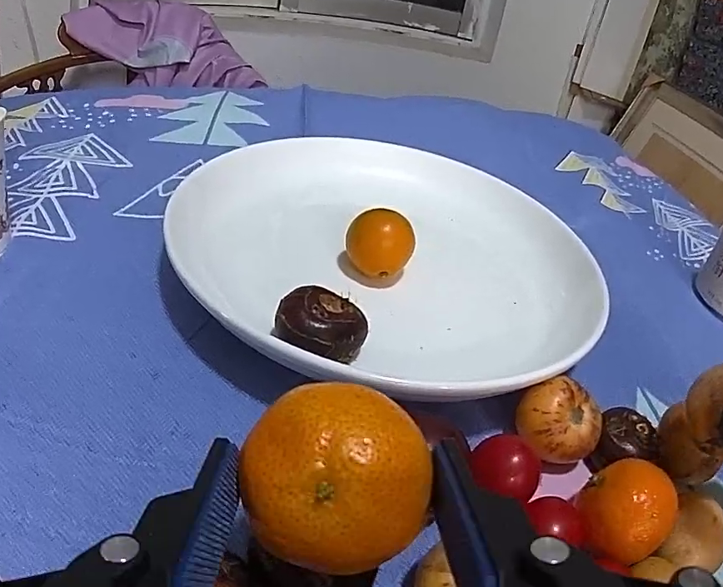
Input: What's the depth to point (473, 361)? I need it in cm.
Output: Its depth is about 24.7 cm.
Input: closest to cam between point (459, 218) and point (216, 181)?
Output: I'd say point (216, 181).
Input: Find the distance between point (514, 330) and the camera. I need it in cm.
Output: Looks like 27.5 cm.
